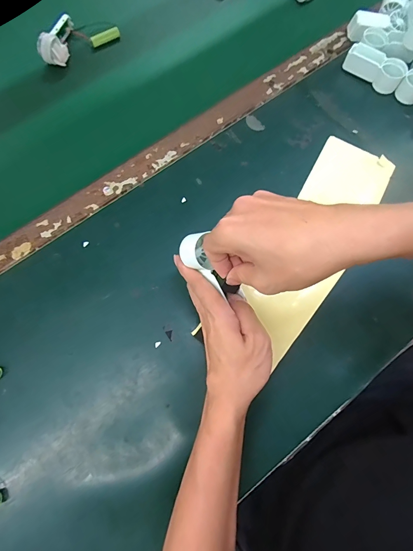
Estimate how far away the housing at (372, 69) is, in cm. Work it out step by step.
Endpoints: (345, 56), (400, 81)
Physical size: about 9.6 cm
Apparent size = sqrt((400 - 345)^2 + (81 - 56)^2) = 60 px
Focal length: about 310 px
Depth = focal length * physical size / apparent size = 310 * 9.6 / 60 = 49.6 cm
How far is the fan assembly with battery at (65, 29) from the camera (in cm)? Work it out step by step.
Endpoints: (43, 61), (115, 25)
Physical size: about 13.2 cm
Apparent size = sqrt((115 - 43)^2 + (61 - 25)^2) = 80 px
Depth = focal length * physical size / apparent size = 310 * 13.2 / 80 = 51.1 cm
